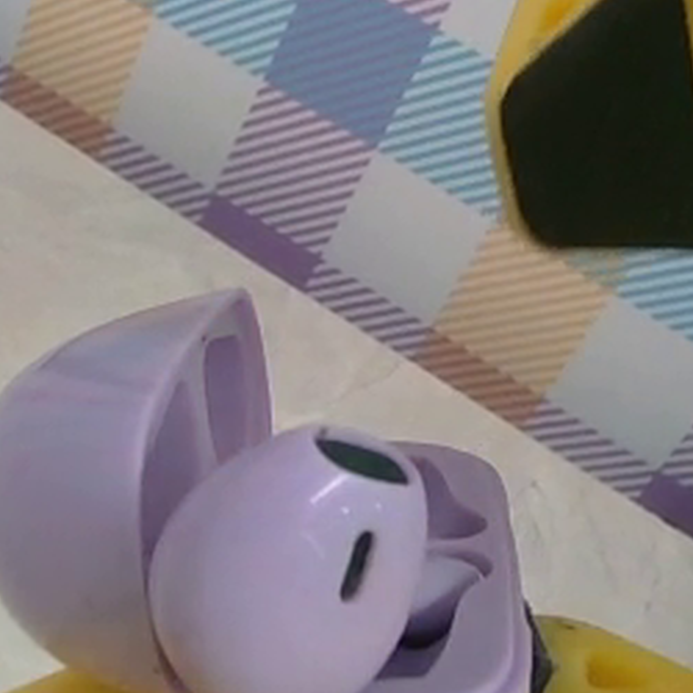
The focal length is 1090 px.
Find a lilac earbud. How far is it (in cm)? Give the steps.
Location: (289, 558)
Opposite edges: (151, 575), (422, 575)
Span in the image = 422 - 151 = 271 px
Physical span ≈ 1.5 cm
Distance = focal length * physical span / span in the image = 1090 * 1.5 / 271 = 6.0 cm
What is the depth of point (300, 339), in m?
0.627
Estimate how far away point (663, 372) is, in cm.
68.9
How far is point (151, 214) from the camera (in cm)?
66.7
